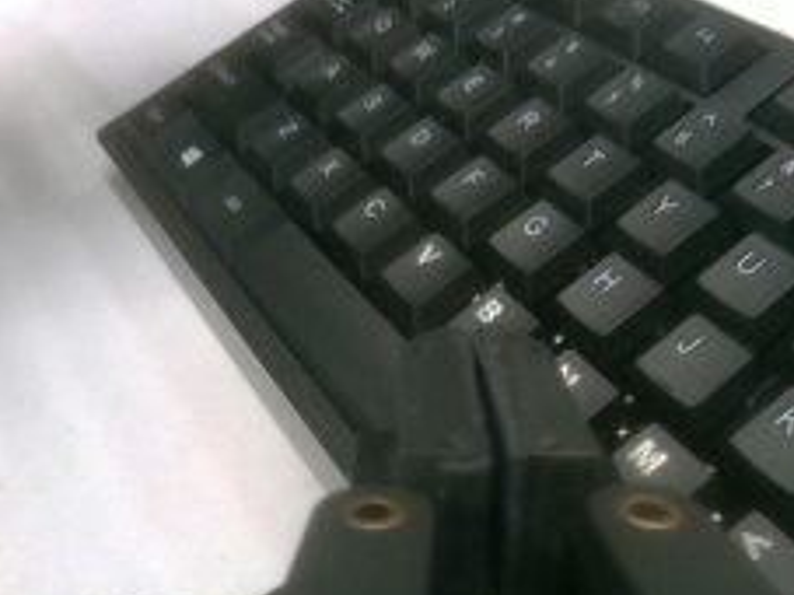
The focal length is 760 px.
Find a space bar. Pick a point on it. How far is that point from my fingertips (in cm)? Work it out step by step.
Where the fingertips would meet: at (461, 380), depth ≈ 11.2 cm
Space bar: at (337, 334), depth ≈ 14.4 cm
Ahead = object depth − fingertip depth = 14.4 − 11.2 = 3.2 cm
Right of the fingertips ≈ -2.1 cm
Down from the fingertips ≈ -0.7 cm
Total distance = √(ahead² + right² + down²) = √(3.2² + (-2.1)² + (-0.7)²) = 3.9 cm
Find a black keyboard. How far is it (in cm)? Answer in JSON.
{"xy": [501, 141], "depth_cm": 15.9}
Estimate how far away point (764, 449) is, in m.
0.110
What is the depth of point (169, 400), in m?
0.168
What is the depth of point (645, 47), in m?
0.167
